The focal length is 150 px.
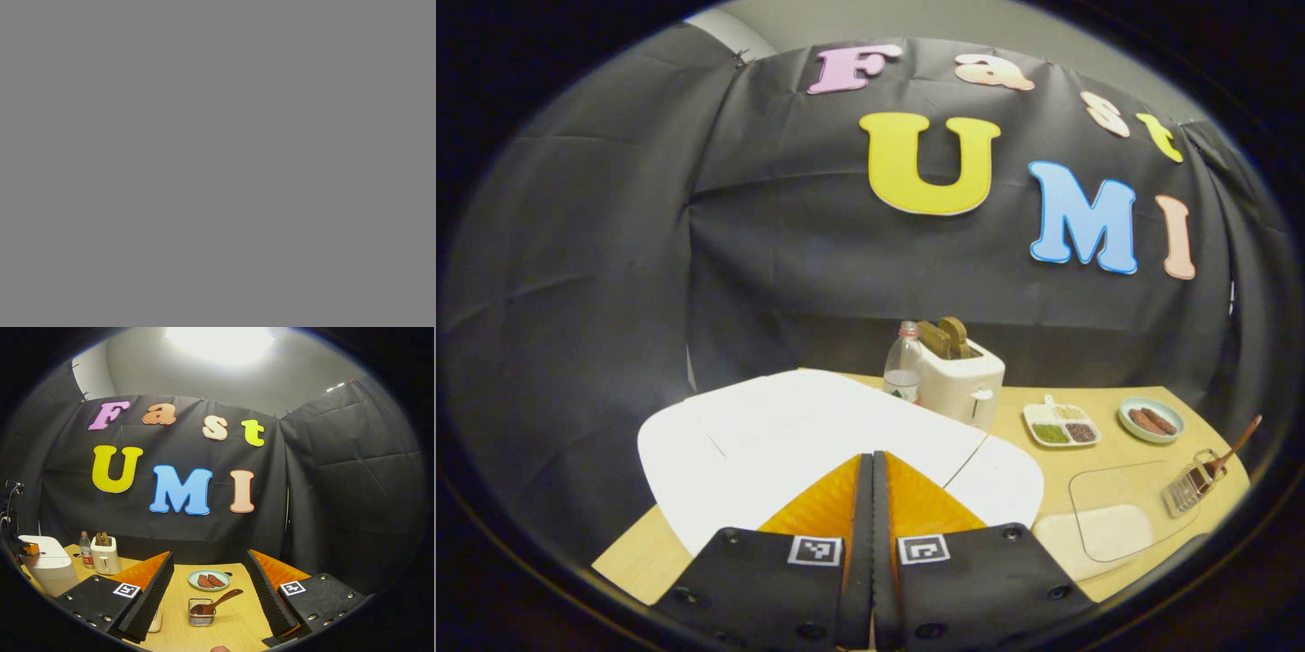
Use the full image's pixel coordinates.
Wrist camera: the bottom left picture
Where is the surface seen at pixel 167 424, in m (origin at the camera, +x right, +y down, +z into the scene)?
(-0.325, -0.502, 0.852)

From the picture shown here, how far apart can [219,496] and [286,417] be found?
1.093 m

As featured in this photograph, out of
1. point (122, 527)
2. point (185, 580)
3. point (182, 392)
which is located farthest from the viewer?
point (182, 392)

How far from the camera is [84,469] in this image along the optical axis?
0.626m

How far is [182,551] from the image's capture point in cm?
74.1

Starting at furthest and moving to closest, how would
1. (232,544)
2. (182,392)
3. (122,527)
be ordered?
(182,392) → (232,544) → (122,527)

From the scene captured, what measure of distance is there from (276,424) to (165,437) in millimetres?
1010

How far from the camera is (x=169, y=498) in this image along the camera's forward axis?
2.561 ft

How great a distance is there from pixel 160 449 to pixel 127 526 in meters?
0.551

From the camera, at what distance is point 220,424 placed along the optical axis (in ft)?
3.239

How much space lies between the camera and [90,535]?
0.585m

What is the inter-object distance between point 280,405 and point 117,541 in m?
2.221

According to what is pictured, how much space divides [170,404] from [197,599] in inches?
52.99

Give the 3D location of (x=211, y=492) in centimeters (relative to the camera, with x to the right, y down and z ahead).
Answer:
(-3.0, 2.3, 85.6)

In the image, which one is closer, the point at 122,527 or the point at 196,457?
the point at 122,527

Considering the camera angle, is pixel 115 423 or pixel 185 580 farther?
pixel 115 423

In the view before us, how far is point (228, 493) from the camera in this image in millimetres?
888

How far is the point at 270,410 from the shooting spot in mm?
1383

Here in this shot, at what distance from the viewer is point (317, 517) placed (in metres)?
0.764

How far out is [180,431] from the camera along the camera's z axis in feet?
2.861

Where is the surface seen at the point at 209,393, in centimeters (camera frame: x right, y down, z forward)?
(-5.8, -114.1, 121.4)

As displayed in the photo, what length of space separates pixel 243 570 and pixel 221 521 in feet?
1.175

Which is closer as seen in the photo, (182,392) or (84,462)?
(84,462)
